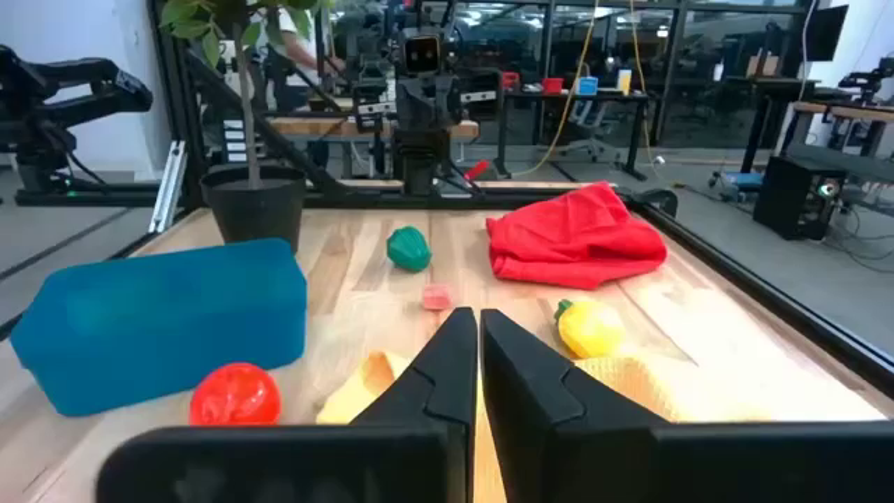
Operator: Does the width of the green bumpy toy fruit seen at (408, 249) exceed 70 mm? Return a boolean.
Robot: False
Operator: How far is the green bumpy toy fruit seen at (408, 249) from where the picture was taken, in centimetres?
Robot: Roughly 52.0 cm.
